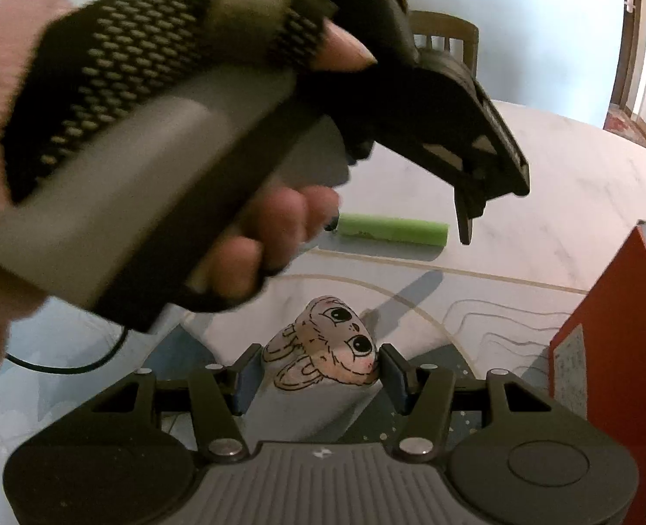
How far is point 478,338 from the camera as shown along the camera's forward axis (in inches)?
6.94

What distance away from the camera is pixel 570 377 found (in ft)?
0.378

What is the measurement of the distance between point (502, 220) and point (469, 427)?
0.531 feet

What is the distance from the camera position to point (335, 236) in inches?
10.02

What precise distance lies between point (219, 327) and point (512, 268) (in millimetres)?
211

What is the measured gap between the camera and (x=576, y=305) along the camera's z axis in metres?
0.167

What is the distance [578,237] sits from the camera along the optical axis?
19.8cm

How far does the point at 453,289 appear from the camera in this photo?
20.2 centimetres

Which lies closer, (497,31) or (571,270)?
(571,270)

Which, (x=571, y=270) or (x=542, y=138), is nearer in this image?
(x=571, y=270)

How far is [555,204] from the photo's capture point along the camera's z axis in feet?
0.731

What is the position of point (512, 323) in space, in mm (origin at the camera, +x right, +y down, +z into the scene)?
(120, 38, 175)

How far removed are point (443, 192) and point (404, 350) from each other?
0.147 m

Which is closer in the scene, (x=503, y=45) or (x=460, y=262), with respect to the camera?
(x=460, y=262)

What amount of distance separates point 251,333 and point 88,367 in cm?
19.0

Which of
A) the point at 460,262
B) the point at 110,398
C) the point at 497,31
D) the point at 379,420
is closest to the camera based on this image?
the point at 110,398

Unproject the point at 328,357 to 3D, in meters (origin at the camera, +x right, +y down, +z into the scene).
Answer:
(0.002, 0.035, 0.115)

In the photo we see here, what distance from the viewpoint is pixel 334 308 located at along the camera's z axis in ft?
0.432

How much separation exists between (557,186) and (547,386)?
0.189 meters

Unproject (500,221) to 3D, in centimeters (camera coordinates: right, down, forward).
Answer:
(14.0, -3.3, 22.6)

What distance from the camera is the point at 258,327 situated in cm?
20.9

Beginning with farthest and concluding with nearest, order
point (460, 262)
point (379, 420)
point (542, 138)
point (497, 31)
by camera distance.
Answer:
1. point (497, 31)
2. point (542, 138)
3. point (460, 262)
4. point (379, 420)

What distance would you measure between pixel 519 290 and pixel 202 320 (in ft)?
0.734
